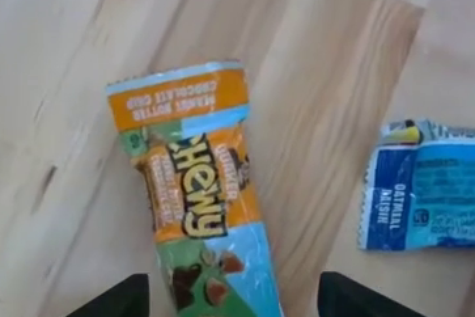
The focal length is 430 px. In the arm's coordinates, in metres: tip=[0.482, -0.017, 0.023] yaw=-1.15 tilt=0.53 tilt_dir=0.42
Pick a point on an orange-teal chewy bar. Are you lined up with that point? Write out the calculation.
Orange-teal chewy bar: pixel (202, 236)
Where the gripper would land: (233, 294)
Offset right in the image ≈ -0.009 m
Offset up in the image ≈ 0.017 m
Image right, in the arm's axes = (cos(yaw), sin(yaw)) = (cos(-1.15), sin(-1.15)) = (0.408, -0.913)
Image up, in the arm's axes = (-sin(yaw), cos(yaw)) = (0.913, 0.408)
Move = offset right × image right + offset up × image up = -0.009 × (0.408, -0.913) + 0.017 × (0.913, 0.408) = (0.012, 0.015) m
Target = tip + move = (0.482, -0.017) + (0.012, 0.015) = (0.494, -0.002) m
Distance to move = √(0.012² + 0.015²) = 0.019 m
Lined up (within 0.02 m)? 0.019 < 0.02, so yes
